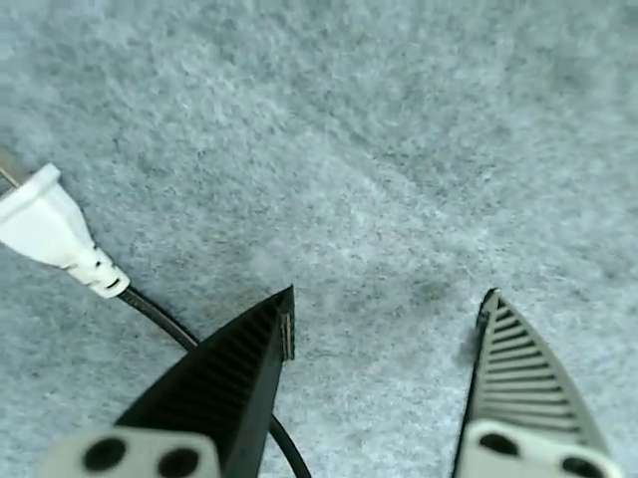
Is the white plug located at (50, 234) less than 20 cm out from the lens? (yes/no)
yes

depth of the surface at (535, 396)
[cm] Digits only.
8.7

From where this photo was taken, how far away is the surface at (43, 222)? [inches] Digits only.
4.4

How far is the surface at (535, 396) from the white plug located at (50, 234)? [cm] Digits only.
11.7

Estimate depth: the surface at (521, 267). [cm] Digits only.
12.9

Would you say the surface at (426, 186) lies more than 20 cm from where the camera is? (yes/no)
no

